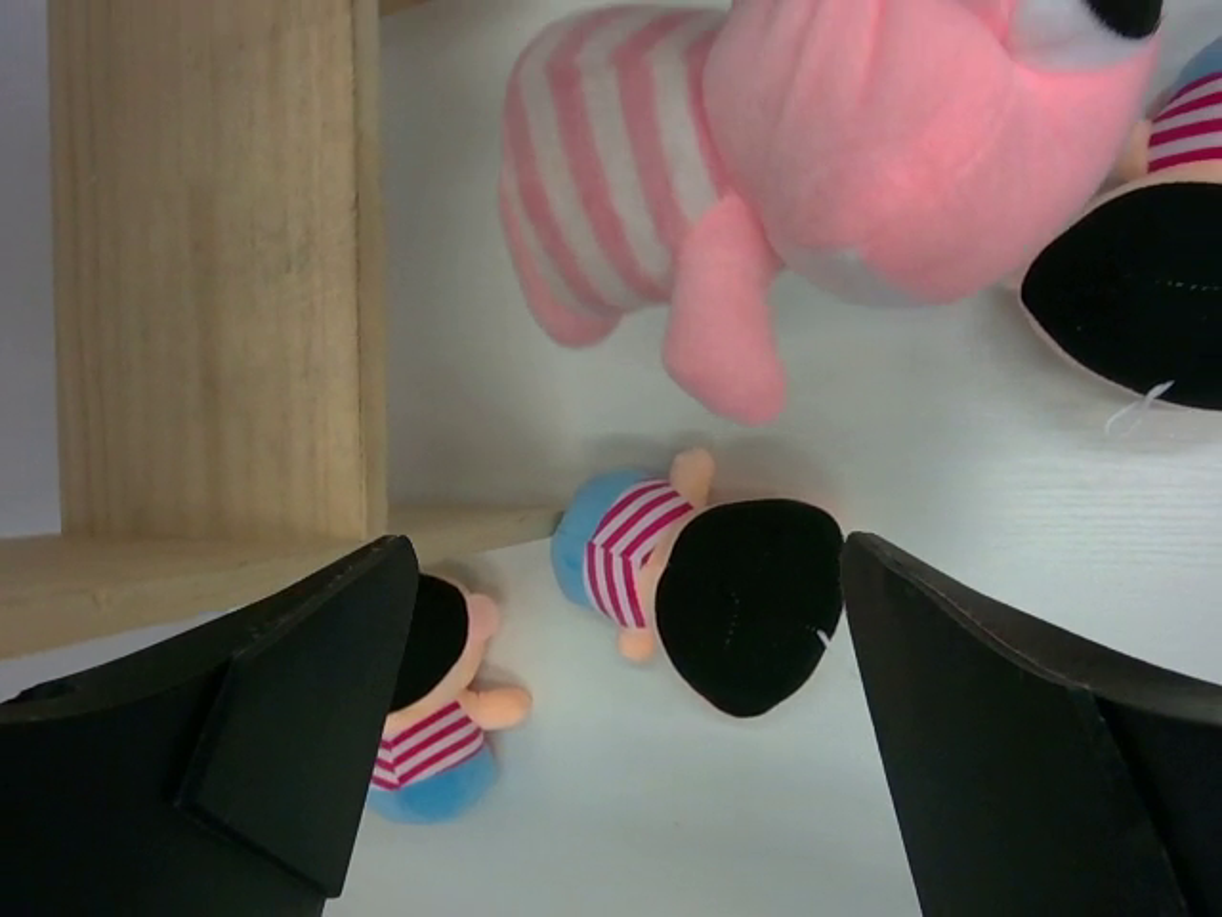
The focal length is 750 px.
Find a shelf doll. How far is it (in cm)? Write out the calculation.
Location: (434, 768)
Edge pixels: (431, 822), (486, 597)
Size in pixels = sqrt((486 - 431)**2 + (822 - 597)**2) = 232 px
True size ~ 14.6 cm
Distance from the camera = focal length * true size / size in pixels = 750 * 14.6 / 232 = 47.2 cm
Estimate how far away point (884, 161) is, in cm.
14.3
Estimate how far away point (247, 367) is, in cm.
32.4
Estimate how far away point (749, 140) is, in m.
0.161
